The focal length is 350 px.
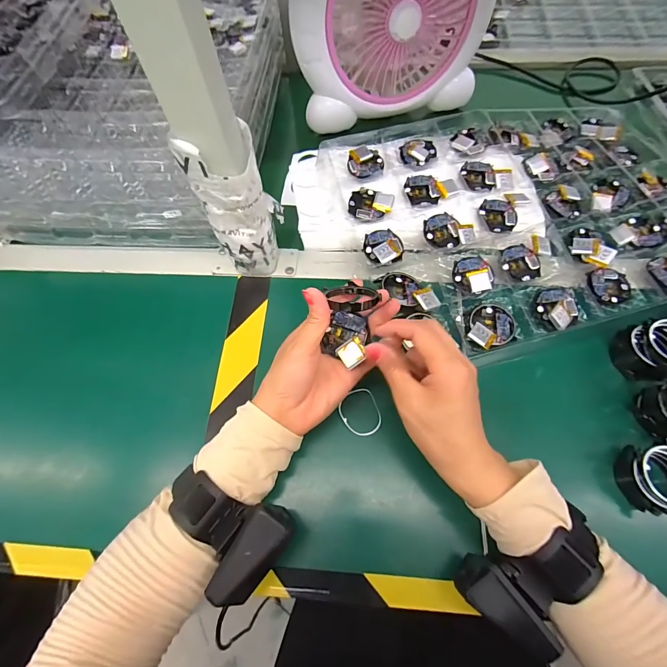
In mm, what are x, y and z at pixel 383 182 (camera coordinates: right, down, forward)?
(58, -176, 411)

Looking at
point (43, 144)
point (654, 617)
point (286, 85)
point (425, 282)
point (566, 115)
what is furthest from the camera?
point (286, 85)

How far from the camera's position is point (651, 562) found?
51.3cm

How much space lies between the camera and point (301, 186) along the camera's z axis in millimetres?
426

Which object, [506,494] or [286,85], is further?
[286,85]

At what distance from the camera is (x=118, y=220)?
1.300 ft

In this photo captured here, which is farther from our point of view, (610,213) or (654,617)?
(610,213)

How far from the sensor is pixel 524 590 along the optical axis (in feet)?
0.781

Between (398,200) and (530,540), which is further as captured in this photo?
(398,200)

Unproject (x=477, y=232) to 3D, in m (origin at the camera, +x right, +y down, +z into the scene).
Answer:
(0.158, -0.112, 0.390)

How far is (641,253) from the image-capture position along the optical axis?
0.387m

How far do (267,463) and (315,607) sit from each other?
0.258m

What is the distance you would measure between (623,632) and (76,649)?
0.329 meters

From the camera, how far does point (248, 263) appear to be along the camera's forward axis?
0.384m

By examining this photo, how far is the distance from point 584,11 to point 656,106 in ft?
0.941

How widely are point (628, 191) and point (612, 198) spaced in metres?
0.028

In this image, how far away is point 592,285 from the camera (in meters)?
0.369

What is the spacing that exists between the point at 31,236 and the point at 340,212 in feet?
1.239

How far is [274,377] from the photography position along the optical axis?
0.912ft

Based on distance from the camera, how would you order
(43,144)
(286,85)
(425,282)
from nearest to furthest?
1. (425,282)
2. (43,144)
3. (286,85)

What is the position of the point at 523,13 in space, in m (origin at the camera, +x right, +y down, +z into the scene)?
(0.346, -0.583, 0.643)

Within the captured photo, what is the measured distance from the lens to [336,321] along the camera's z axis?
0.302 meters

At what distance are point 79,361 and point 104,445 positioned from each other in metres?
0.315
